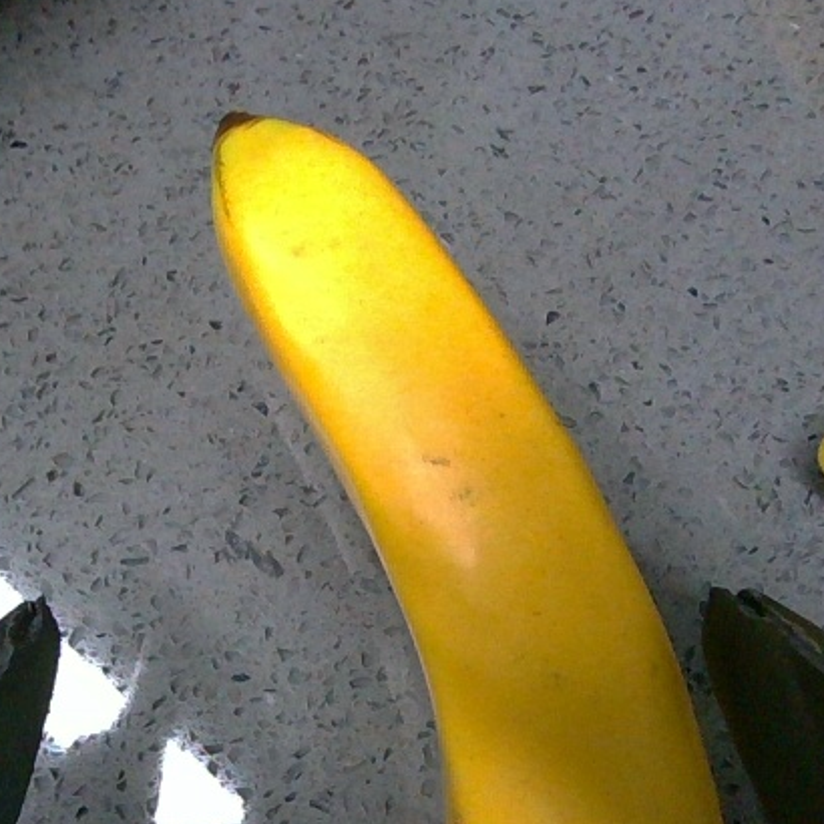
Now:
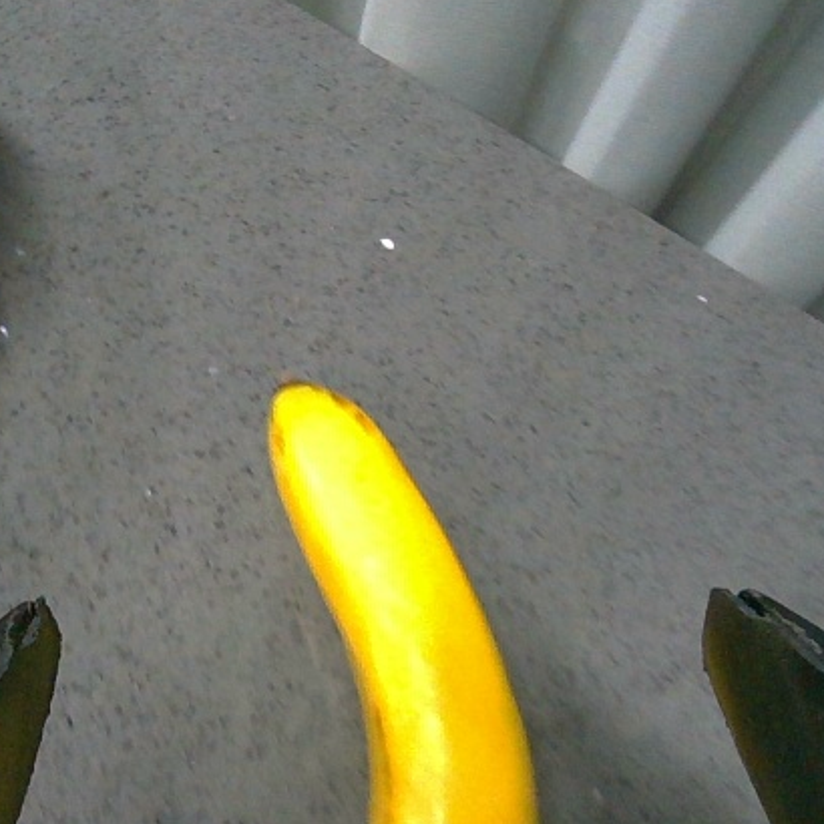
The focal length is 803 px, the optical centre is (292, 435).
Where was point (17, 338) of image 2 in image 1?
out of view
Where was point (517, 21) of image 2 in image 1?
out of view
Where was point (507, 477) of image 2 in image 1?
out of view
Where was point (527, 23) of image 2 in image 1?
out of view
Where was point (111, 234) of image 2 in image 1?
out of view
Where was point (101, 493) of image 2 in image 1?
out of view
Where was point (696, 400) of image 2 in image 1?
out of view
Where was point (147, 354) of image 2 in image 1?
out of view
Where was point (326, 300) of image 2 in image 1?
out of view
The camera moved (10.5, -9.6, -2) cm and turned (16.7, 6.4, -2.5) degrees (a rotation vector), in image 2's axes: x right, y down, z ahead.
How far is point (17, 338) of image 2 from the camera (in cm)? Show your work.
Same point in image 1: out of view, so can't triangulate
Depth by eye ≈ 27.7 cm
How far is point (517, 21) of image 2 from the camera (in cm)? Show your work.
Same point in image 1: out of view, so can't triangulate
Depth by eye ≈ 35.9 cm
